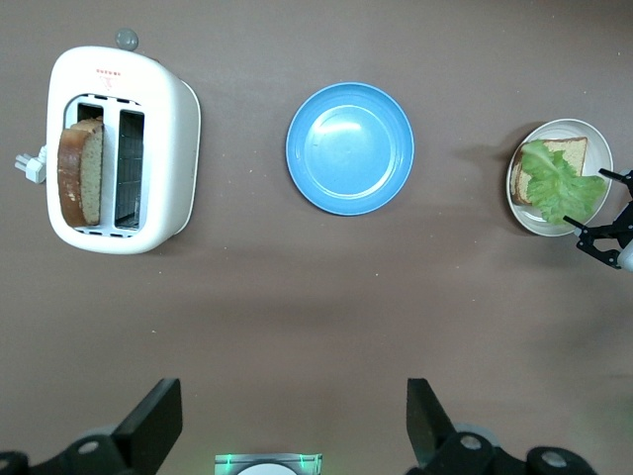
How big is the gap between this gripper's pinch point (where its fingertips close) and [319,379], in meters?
0.55

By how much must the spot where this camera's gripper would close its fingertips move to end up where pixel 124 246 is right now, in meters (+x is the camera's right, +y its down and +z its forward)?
(-0.212, -0.056, 0.268)

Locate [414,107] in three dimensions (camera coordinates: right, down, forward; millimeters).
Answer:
(151, -214, 609)

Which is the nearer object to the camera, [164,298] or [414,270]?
[164,298]

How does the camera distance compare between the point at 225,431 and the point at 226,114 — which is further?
the point at 225,431

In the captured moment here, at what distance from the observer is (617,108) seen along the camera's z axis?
0.66 metres

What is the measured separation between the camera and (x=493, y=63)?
2.009ft

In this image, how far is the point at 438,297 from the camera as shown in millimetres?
686

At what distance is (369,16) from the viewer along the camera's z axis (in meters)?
0.57

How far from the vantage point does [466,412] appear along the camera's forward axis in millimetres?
747

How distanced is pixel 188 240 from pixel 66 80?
0.896 feet

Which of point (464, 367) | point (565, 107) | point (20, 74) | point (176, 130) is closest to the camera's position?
point (176, 130)

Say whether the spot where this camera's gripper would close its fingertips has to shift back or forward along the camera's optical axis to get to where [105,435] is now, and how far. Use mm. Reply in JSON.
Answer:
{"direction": "back", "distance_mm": 56}

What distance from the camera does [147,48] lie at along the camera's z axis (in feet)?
1.76

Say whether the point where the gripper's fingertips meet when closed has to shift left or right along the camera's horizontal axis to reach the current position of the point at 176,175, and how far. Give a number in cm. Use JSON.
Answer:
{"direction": "left", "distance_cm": 15.9}

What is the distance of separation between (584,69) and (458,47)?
228 millimetres

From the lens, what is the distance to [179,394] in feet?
0.49

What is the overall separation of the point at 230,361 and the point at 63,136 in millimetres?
435

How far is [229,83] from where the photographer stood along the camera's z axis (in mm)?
562

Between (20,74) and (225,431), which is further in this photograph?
(225,431)

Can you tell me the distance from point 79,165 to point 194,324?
34.4 centimetres

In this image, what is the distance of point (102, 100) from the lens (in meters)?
0.40

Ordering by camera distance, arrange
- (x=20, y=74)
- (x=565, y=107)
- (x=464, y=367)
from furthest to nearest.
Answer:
1. (x=464, y=367)
2. (x=565, y=107)
3. (x=20, y=74)

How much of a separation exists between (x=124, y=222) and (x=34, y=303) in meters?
0.28

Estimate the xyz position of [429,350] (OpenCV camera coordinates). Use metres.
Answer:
(0.202, 0.201, 0.706)

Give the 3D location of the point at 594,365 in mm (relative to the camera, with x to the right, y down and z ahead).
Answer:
(556, 251, 768)

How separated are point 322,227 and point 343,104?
19.3 centimetres
